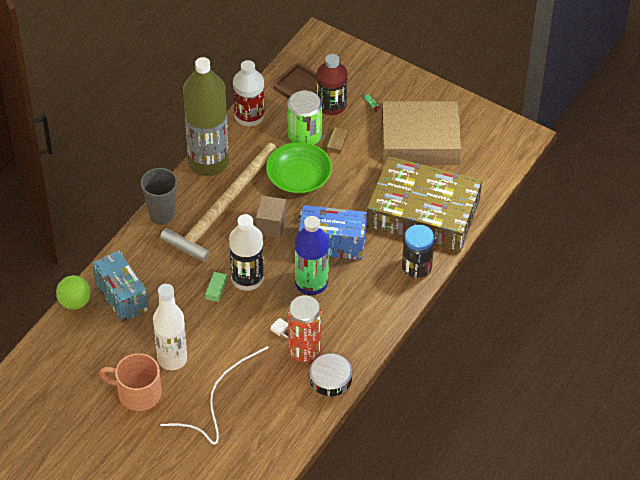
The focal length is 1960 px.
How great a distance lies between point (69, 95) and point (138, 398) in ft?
6.054

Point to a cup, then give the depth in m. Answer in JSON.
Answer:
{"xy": [160, 194], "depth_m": 4.149}

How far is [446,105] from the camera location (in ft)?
14.046

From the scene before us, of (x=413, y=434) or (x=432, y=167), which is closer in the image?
(x=432, y=167)

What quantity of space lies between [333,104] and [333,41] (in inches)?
8.89

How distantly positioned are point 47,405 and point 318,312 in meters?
0.567

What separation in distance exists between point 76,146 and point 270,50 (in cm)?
63.9

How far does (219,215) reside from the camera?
415.0cm

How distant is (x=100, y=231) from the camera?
519.9 cm

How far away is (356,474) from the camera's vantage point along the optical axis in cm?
475.0

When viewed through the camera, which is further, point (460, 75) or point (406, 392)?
point (460, 75)

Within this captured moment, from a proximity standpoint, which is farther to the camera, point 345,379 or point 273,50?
point 273,50

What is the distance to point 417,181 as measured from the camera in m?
4.137

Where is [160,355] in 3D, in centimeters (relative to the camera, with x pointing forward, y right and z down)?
(389.3, -31.7, 22.9)

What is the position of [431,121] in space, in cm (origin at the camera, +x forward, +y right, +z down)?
(425.3, 24.2, -25.7)

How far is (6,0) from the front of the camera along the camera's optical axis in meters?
4.390

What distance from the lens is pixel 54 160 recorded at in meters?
5.347

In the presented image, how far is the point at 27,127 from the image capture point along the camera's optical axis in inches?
186.62
